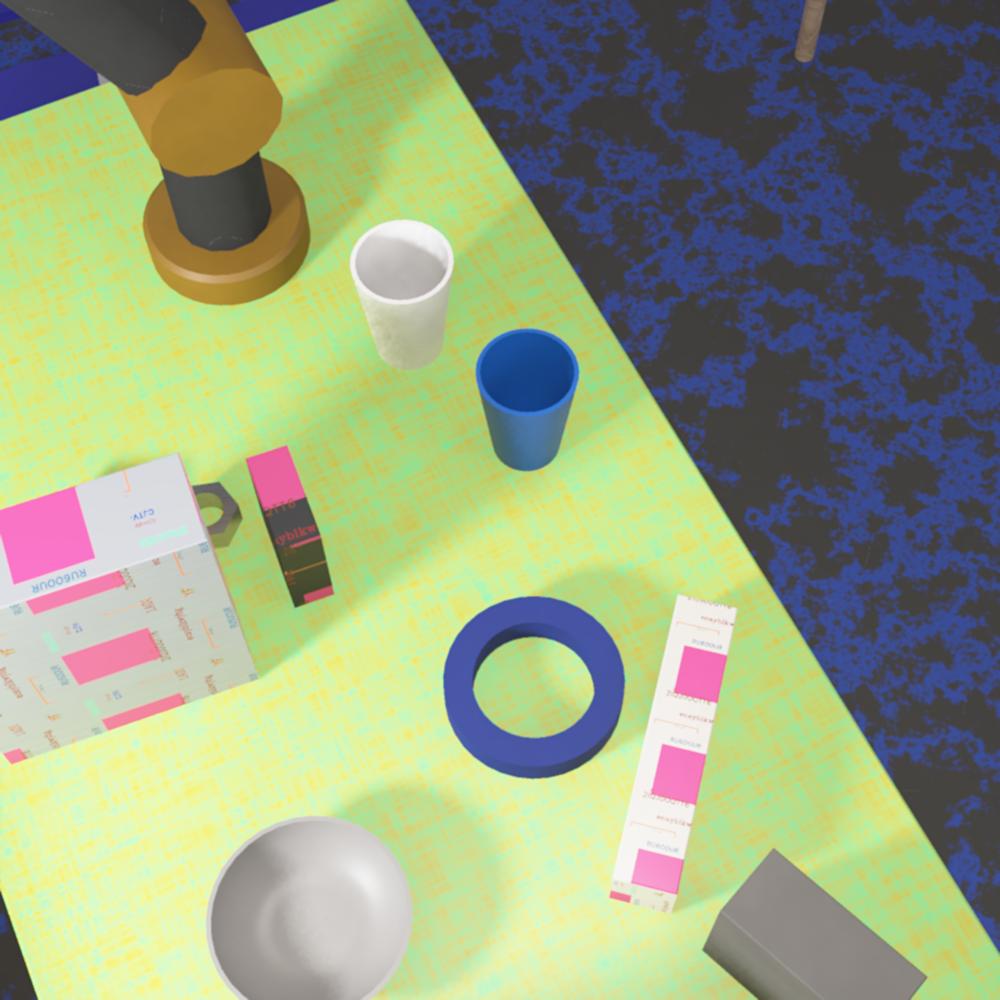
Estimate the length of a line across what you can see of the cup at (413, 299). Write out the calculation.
Actual size: about 10.4 cm
Edges: (388, 222), (434, 360)
Size in the image = sqrt((434 - 388)^2 + (360 - 222)^2) = 145 px
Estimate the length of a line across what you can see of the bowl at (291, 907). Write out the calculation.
Actual size: about 11.7 cm
Edges: (207, 907), (411, 907)
Size in the image = 411 - 207 = 204 px
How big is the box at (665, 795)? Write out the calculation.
Actual size: about 18.7 cm
Edges: (640, 905), (710, 602)
Size in the image = sqrt((710 - 640)^2 + (905 - 602)^2) = 311 px
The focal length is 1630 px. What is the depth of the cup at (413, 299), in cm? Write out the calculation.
Distance from the camera = focal length * actual size / size in the image = 1630 * 10.4 / 145 = 116.9 cm
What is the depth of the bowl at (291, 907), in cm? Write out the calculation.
Distance from the camera = focal length * actual size / size in the image = 1630 * 11.7 / 204 = 93.5 cm
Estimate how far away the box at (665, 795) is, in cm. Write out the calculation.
Distance from the camera = focal length * actual size / size in the image = 1630 * 18.7 / 311 = 98.0 cm
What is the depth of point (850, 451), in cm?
211.0
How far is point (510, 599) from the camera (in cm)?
102.9
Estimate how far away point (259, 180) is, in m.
1.115
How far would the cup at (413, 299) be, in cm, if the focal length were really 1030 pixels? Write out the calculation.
Distance from the camera = focal length * actual size / size in the image = 1030 * 10.4 / 145 = 73.9 cm
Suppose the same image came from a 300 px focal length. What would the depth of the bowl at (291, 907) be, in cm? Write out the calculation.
Distance from the camera = focal length * actual size / size in the image = 300 * 11.7 / 204 = 17.2 cm
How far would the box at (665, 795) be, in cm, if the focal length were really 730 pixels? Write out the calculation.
Distance from the camera = focal length * actual size / size in the image = 730 * 18.7 / 311 = 43.9 cm
